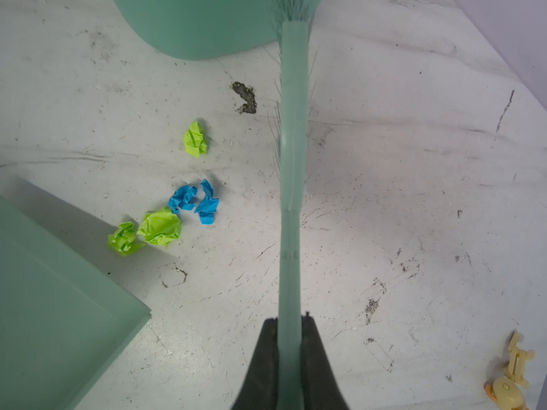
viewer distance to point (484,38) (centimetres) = 30
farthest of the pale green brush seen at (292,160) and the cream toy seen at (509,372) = cream toy
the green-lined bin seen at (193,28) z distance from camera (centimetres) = 17
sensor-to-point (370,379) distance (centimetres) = 26
